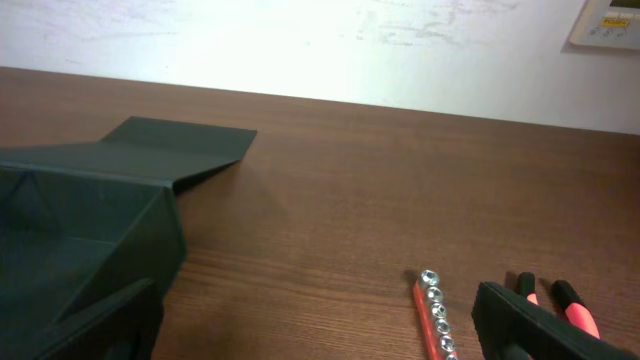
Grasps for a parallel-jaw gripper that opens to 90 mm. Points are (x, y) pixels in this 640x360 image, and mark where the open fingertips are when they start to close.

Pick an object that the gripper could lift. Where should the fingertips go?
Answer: [[538, 295], [603, 327]]

